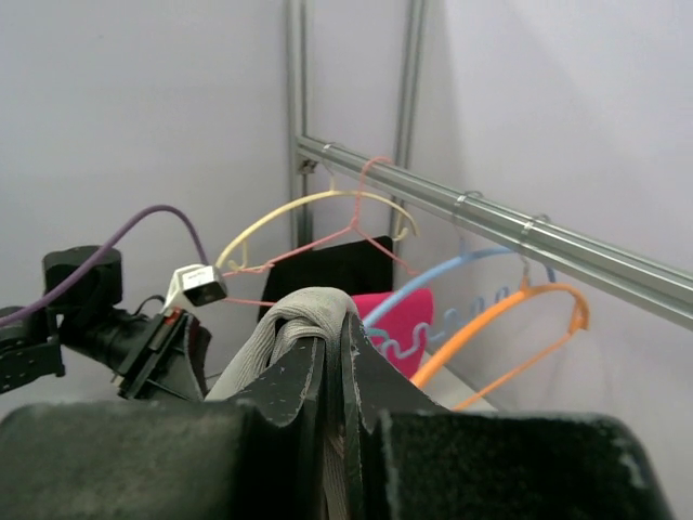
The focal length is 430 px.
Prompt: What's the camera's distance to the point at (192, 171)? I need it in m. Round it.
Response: Its depth is about 0.73 m.

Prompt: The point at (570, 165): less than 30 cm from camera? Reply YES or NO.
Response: NO.

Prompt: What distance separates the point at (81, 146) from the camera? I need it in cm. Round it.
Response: Its depth is about 62 cm.

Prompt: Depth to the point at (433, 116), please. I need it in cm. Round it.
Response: Its depth is about 88 cm.

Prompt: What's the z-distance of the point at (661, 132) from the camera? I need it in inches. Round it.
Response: Looks like 21 in.

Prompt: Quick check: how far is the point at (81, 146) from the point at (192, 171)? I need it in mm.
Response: Approximately 165 mm.

